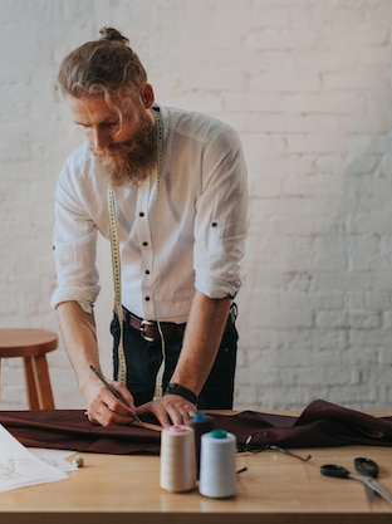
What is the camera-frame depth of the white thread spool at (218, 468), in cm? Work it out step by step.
Opposite edges: (218, 429), (218, 499)
True size parallel to the image plane ≈ 14.2 cm
Size in pixels = 499 - 429 = 70 px
Focal length ≈ 870 px
Depth = focal length * true size / size in pixels = 870 * 14.2 / 70 = 176.5 cm
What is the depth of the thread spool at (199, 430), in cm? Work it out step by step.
Opposite edges: (191, 417), (199, 477)
True size parallel to the image plane ≈ 13.4 cm
Size in pixels = sqrt((199 - 191)^2 + (477 - 417)^2) = 61 px
Depth = focal length * true size / size in pixels = 870 * 13.4 / 61 = 191.1 cm
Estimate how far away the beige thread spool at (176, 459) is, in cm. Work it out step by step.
Opposite edges: (178, 425), (178, 493)
True size parallel to the image plane ≈ 14.1 cm
Size in pixels = 493 - 425 = 68 px
Depth = focal length * true size / size in pixels = 870 * 14.1 / 68 = 180.4 cm
